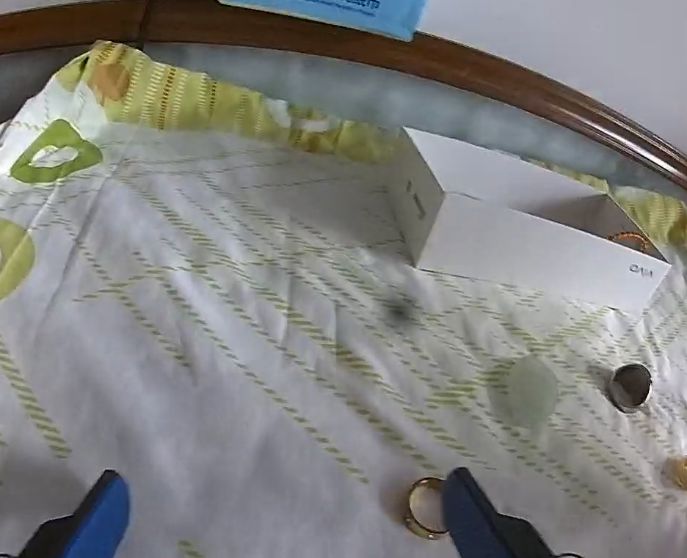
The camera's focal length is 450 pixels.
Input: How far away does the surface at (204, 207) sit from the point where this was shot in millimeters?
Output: 236 millimeters
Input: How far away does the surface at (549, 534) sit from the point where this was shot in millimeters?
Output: 134 millimeters
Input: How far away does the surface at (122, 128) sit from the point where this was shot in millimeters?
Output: 290 millimeters
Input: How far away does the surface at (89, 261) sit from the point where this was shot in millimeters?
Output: 180 millimeters
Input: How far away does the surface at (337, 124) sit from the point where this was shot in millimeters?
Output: 370 millimeters
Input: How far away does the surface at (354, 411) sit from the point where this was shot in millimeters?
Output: 158 millimeters
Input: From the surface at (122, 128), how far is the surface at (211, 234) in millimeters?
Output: 149 millimeters
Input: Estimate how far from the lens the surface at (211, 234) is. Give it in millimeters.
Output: 216 millimeters
